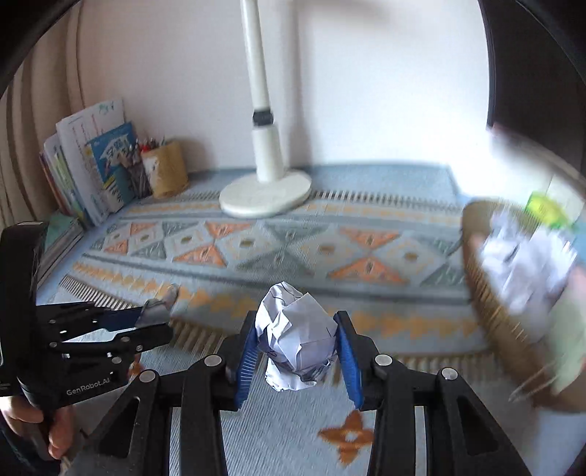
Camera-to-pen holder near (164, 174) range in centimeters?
39.9 centimetres

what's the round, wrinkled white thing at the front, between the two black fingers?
it's a crumpled ball of paper.

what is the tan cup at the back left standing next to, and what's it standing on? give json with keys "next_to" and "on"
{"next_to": "white binders or books", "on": "patterned tabletop"}

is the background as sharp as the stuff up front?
no, it's softer and blurry

